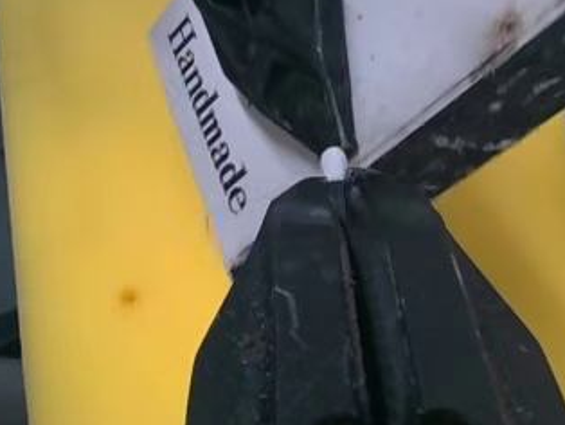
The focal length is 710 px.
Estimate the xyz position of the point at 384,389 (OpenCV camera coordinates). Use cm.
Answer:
(0.9, 1.5, 6.5)

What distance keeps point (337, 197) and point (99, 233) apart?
160 mm

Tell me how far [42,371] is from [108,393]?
0.022m

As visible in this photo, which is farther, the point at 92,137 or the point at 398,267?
the point at 92,137

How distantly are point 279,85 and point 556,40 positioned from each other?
0.047m

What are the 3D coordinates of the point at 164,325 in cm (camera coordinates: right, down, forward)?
(-3.5, 3.3, 21.4)

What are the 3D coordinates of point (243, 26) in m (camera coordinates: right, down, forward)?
(-0.007, -0.033, 0.122)

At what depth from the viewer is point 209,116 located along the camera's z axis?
0.473 ft

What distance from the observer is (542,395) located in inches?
2.58

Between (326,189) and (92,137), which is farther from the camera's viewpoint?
(92,137)

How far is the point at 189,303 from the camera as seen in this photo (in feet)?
0.712

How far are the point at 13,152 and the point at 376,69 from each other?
7.37 inches

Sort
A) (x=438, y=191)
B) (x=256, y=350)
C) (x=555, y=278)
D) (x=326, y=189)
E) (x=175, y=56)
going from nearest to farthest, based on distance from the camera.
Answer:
(x=256, y=350) < (x=326, y=189) < (x=438, y=191) < (x=175, y=56) < (x=555, y=278)

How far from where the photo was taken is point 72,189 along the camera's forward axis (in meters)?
0.245

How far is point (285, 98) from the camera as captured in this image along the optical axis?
0.392 ft

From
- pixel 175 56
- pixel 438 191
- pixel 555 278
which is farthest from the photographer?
pixel 555 278

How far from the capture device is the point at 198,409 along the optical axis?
0.065 metres

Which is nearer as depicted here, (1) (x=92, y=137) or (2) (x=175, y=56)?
(2) (x=175, y=56)

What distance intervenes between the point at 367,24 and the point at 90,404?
0.463 ft

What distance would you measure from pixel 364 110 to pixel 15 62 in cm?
21.8

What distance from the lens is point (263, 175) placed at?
0.130 meters

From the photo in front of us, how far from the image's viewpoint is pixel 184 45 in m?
0.152

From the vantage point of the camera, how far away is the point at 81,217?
23.9 centimetres
